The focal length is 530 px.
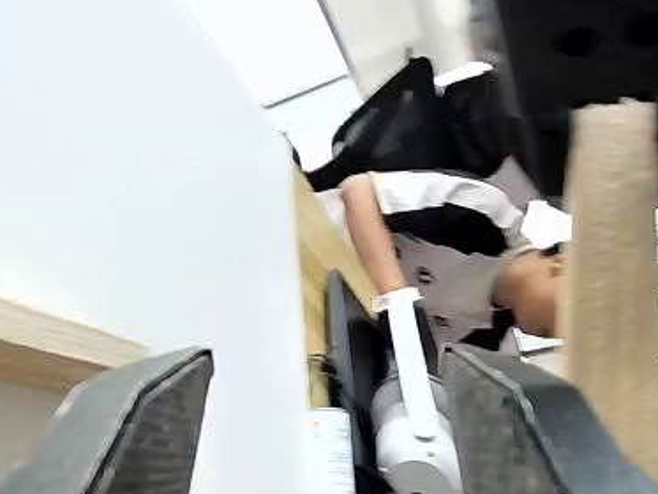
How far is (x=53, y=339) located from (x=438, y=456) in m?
0.403

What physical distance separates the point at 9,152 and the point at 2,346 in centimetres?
10.1

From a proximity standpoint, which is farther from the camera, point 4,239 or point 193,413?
point 4,239

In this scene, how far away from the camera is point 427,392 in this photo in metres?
0.543

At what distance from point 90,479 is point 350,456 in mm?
441

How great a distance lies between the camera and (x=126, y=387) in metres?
0.072

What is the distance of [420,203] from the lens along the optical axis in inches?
39.10

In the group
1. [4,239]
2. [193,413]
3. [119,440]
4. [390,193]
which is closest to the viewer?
[119,440]

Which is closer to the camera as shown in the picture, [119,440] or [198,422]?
[119,440]

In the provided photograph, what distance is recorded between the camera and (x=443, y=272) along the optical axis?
1.073 meters

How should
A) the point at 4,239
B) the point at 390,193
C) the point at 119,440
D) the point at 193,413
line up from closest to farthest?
the point at 119,440, the point at 193,413, the point at 4,239, the point at 390,193

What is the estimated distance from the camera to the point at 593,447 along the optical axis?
2.34 inches

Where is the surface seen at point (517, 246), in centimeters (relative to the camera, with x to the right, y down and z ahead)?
(37.3, 0.0, 107.0)

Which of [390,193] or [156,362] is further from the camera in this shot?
[390,193]

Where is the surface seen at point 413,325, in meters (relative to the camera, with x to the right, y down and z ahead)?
(0.100, 0.093, 0.622)

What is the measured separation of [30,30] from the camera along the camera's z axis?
11.78 inches

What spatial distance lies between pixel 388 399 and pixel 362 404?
0.110 ft

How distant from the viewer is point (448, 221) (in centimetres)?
102.2

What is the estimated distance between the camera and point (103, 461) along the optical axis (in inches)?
2.31

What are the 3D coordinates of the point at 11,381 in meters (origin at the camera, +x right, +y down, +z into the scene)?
(-0.128, 0.054, 0.210)

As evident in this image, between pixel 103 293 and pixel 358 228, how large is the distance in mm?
744

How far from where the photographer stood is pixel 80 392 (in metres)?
0.072

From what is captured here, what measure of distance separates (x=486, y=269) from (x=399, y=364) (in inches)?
21.37
